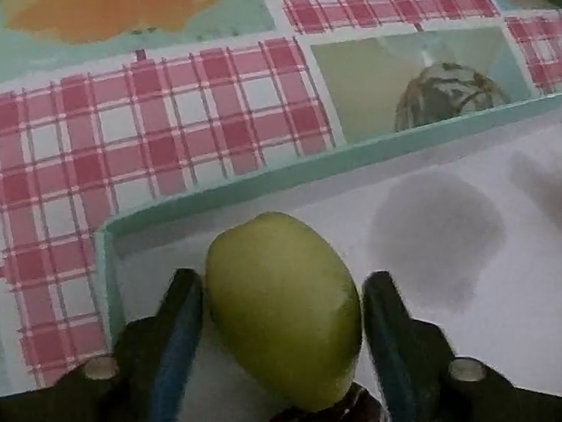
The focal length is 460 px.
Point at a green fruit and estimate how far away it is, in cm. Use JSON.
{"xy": [284, 304], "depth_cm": 10.3}
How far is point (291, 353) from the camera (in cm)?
10.1
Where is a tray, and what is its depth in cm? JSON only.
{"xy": [466, 206], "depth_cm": 16.9}
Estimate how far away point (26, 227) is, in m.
0.132
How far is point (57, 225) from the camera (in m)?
0.135
